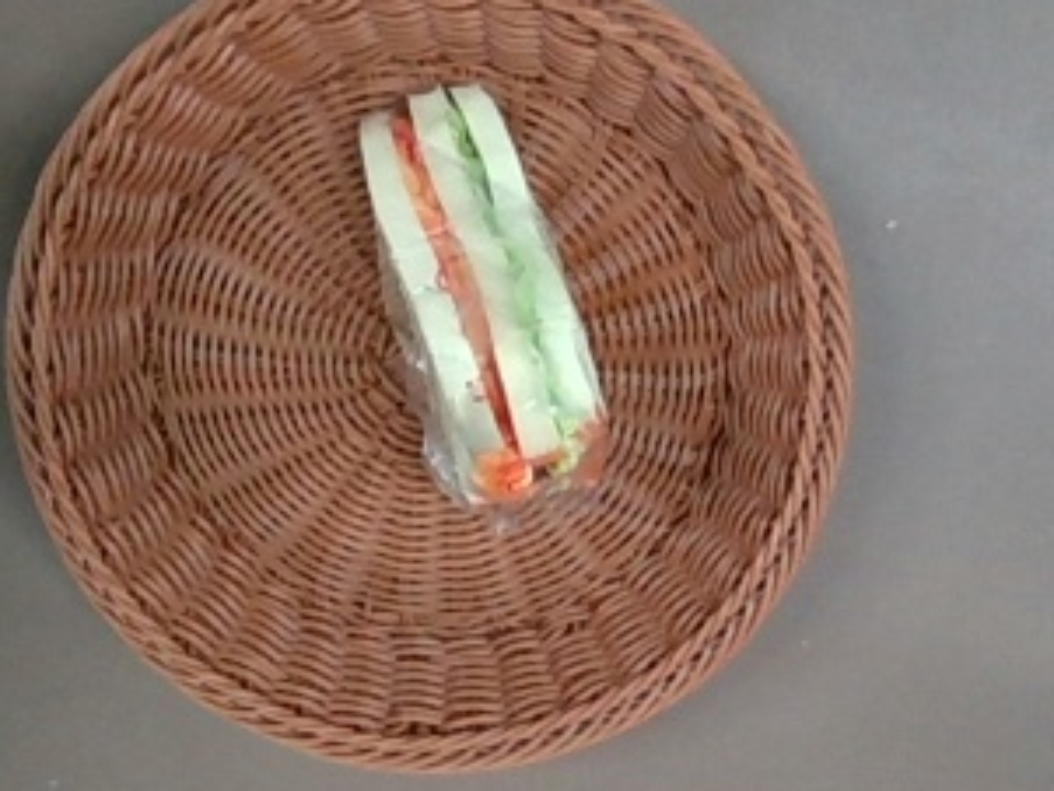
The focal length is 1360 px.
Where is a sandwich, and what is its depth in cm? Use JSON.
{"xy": [481, 306], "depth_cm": 42.5}
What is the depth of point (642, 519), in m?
0.525
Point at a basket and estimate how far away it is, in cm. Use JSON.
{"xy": [155, 467], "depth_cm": 52.0}
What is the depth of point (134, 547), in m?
0.508
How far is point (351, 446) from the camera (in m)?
0.522
